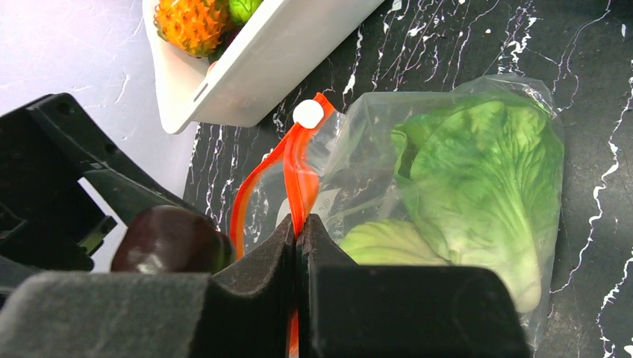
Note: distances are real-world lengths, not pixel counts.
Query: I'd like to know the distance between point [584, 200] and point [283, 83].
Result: 14.5 inches
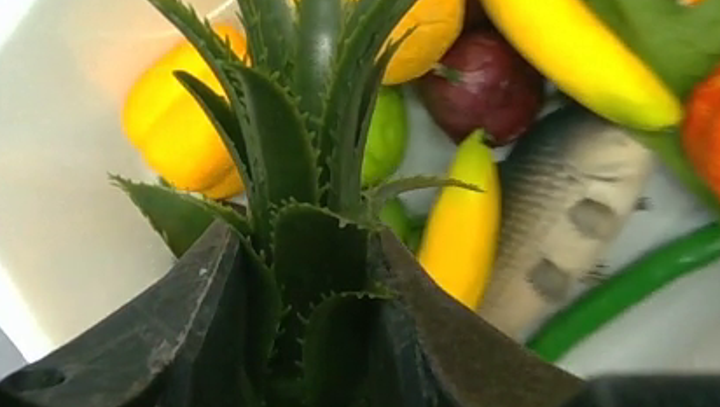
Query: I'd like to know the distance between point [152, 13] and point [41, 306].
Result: 5.8 inches
